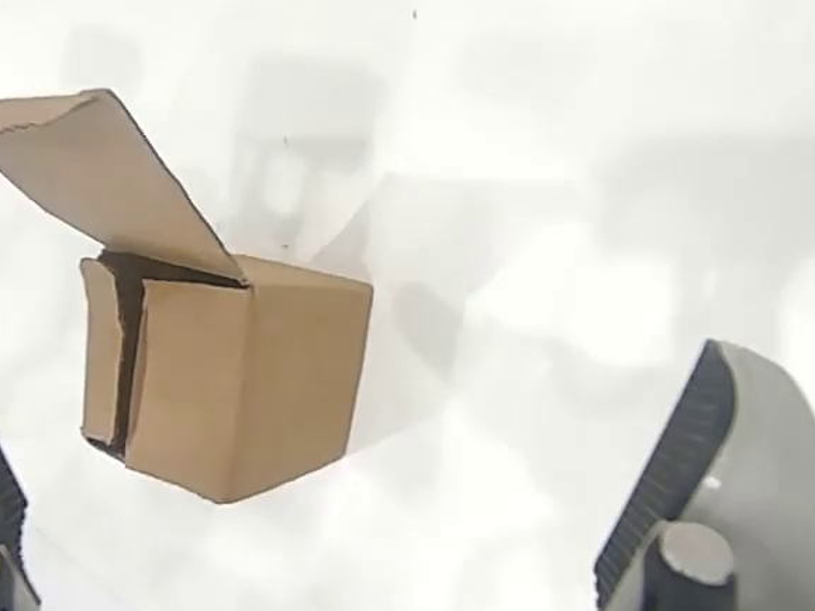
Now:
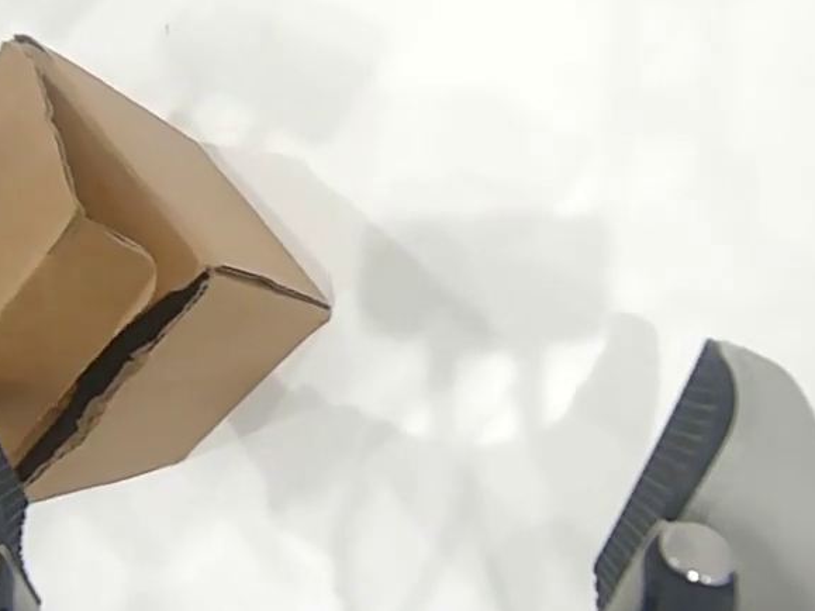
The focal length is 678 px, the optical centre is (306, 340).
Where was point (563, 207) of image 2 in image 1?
[606, 248]
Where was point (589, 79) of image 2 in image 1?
[615, 139]
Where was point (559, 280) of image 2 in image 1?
[609, 309]
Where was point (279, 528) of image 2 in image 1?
[413, 518]
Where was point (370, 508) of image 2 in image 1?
[480, 500]
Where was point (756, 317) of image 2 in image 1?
[781, 324]
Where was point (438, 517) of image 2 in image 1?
[533, 504]
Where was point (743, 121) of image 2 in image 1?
[753, 158]
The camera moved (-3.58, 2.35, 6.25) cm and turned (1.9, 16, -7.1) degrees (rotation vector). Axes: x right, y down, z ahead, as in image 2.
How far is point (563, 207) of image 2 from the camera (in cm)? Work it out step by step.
In image 1: (606, 248)
Lens distortion: small
Corrected for the turn = (606, 248) rotated by (-1.9, -16, 7.1) degrees = (406, 301)
Parallax in x = 406 − 563 = -157 px
Pixels from centre = 406 − 306 = 100 px
Depth = (focal length × move right − pixels from centre × move ahead) ÷ parallax = (678 × (-3.58) − 100 × 6.25) ÷ (-157) = (-2427.24 − 625) ÷ (-157) = -3052.24 ÷ (-157) = 19.4 cm
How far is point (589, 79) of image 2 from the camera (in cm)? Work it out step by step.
In image 1: (615, 139)
Lens distortion: small
Corrected for the turn = (615, 139) rotated by (-1.9, -16, 7.1) degrees = (425, 204)
Parallax in x = 425 − 589 = -164 px
Pixels from centre = 425 − 306 = 119 px
Depth = (focal length × move right − pixels from centre × move ahead) ÷ parallax = (678 × (-3.58) − 119 × 6.25) ÷ (-164) = (-2427.24 − 743.75) ÷ (-164) = -3170.99 ÷ (-164) = 19.3 cm
